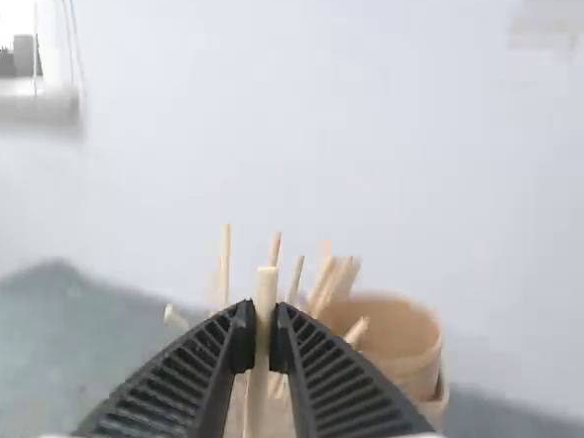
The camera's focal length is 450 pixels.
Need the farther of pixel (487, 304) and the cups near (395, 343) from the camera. pixel (487, 304)
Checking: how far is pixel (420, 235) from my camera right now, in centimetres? around 46.9 centimetres
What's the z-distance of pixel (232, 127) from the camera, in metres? around 0.525 metres
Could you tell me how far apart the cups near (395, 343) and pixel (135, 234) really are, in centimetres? around 45.9 centimetres
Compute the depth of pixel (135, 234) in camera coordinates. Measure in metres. around 0.643 metres
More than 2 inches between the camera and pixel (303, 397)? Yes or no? yes
